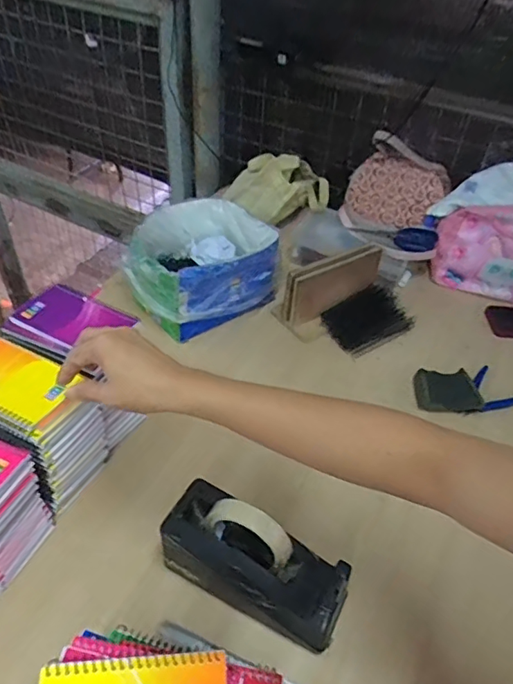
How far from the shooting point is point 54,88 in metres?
1.55

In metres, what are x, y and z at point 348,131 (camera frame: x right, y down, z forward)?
(0.208, -0.475, 1.191)

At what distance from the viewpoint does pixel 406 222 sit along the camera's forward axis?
1.20 meters

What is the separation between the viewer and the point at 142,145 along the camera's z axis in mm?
1482

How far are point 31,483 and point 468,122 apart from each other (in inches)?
44.10

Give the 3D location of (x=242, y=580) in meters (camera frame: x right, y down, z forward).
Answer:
(-0.014, 0.247, 0.523)

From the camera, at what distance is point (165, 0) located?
111.9 centimetres

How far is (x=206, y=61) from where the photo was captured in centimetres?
121.8

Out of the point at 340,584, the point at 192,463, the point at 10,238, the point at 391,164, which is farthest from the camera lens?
the point at 10,238

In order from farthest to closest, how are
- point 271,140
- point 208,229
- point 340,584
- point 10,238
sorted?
point 10,238
point 271,140
point 208,229
point 340,584

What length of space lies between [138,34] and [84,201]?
2.061 feet

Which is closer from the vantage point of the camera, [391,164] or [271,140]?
[391,164]

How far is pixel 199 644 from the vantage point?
53.4 centimetres

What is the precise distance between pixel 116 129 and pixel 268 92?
502mm

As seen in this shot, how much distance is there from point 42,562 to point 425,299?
83.2 cm

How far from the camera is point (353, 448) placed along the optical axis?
16.29 inches

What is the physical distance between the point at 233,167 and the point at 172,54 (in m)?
0.30

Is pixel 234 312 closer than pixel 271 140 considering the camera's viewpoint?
Yes

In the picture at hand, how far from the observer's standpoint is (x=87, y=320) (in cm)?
62.9

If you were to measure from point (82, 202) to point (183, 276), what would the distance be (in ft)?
3.64

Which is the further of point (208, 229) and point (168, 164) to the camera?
point (168, 164)

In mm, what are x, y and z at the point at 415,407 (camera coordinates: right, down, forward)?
(257, 106, 826)

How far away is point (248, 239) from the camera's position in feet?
3.29
